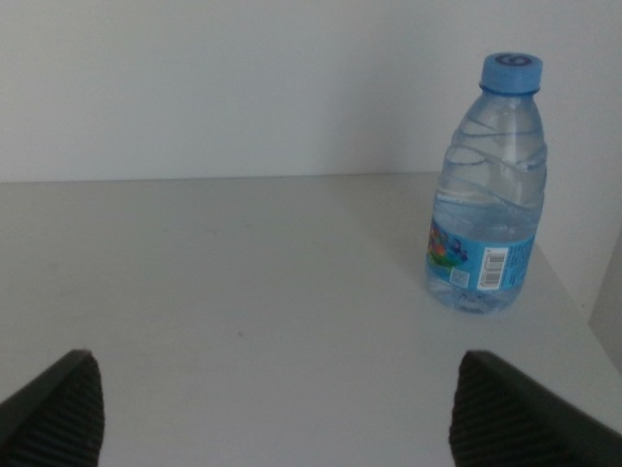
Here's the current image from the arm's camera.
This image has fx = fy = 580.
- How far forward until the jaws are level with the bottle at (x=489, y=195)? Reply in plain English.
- The axial distance from the jaws to the bottle at (x=489, y=195) is 24.1cm.
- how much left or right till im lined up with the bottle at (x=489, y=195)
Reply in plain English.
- The side-to-side move that centers the gripper on the bottle at (x=489, y=195) is 13.7cm right.
